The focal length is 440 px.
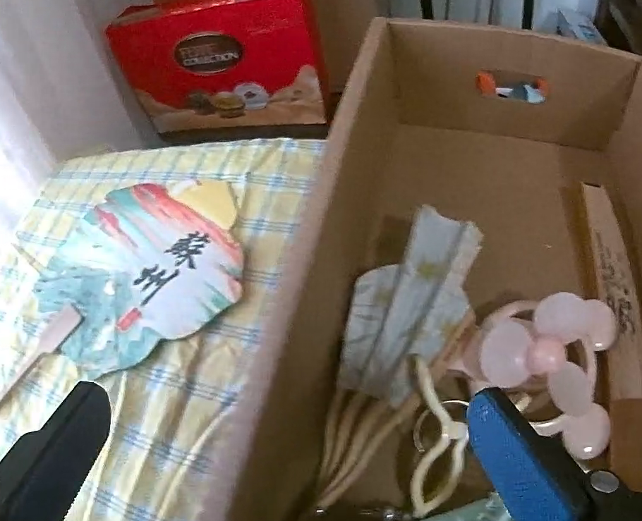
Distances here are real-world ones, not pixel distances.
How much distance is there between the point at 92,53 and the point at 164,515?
56.6 centimetres

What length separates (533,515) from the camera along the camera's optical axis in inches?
2.68

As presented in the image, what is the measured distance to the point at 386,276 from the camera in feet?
0.876

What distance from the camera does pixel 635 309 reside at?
0.814 ft

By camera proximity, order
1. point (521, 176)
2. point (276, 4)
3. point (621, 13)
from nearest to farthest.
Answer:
point (521, 176), point (276, 4), point (621, 13)

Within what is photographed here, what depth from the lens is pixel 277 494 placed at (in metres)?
0.176

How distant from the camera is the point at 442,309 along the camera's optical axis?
0.814 ft

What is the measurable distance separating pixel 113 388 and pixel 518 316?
11.15 inches

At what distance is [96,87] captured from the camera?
1.696ft

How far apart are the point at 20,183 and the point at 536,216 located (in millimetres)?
569

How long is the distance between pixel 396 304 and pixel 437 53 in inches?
8.53

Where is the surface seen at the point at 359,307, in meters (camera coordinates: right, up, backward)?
(0.023, -0.028, -0.260)

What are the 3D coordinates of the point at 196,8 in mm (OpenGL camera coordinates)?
(-177, 372, -541)

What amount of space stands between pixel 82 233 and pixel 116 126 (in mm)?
276

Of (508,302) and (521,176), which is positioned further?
(521,176)

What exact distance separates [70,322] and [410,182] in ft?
1.007

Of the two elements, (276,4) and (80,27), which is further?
(276,4)

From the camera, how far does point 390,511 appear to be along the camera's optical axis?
214mm

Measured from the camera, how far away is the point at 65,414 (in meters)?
0.079

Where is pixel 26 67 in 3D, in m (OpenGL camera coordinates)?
(-0.346, 0.232, -0.392)

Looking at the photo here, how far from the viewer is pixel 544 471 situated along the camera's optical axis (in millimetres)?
70

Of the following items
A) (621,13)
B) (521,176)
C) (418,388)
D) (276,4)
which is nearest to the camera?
(418,388)

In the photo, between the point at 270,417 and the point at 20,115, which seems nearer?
the point at 270,417
